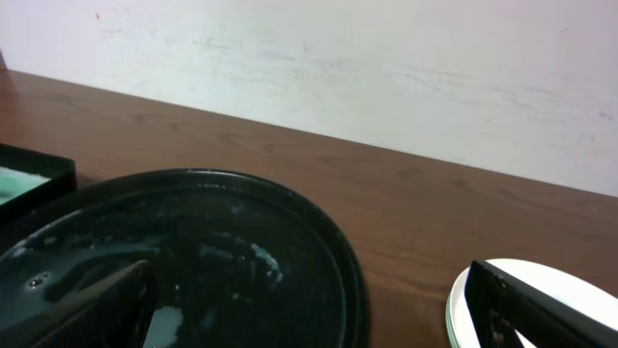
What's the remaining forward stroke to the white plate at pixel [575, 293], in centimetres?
Roughly 14.8 centimetres
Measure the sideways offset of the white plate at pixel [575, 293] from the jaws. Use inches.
9.9 inches to the right
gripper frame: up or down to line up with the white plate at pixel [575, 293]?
Down
